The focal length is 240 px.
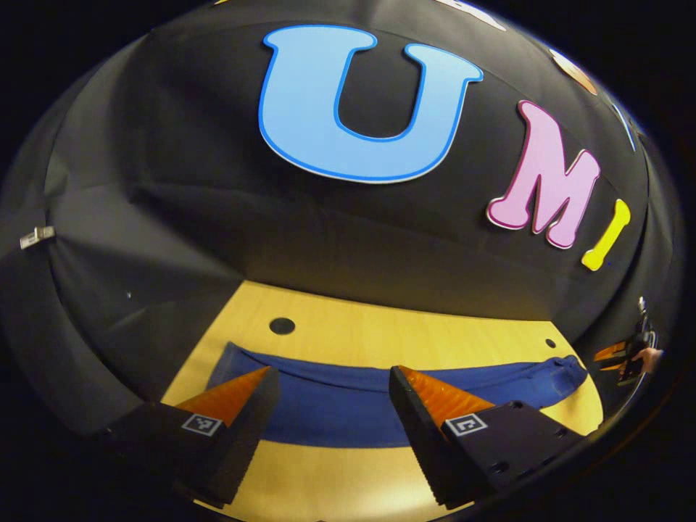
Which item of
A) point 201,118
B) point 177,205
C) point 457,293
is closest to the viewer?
point 201,118

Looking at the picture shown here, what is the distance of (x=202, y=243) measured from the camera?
1.418 feet

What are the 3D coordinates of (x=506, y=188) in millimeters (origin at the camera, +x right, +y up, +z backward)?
(274, 144, -319)

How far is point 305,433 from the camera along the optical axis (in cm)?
24.4

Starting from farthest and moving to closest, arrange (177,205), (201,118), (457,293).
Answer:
(457,293), (177,205), (201,118)

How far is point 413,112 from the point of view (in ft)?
0.830

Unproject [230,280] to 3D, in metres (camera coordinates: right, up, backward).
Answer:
(-0.285, -0.054, -0.517)

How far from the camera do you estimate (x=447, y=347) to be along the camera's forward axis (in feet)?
1.566

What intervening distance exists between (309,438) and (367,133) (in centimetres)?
49.5

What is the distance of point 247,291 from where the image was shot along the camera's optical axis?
0.516 meters

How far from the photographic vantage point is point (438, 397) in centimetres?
9.6

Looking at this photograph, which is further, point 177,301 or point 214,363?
point 177,301

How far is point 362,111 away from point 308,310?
0.452 m

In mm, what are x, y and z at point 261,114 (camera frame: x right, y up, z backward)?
(-120, 237, -255)

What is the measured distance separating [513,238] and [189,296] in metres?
0.739

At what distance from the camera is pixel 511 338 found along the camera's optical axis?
528 mm

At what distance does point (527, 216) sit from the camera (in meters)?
0.348

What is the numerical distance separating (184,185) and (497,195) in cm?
55.8

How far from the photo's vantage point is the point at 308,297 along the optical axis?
0.550 metres

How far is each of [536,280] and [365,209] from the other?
1.676 feet

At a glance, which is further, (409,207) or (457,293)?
(457,293)

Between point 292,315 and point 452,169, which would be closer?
point 452,169

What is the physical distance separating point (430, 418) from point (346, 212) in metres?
0.347
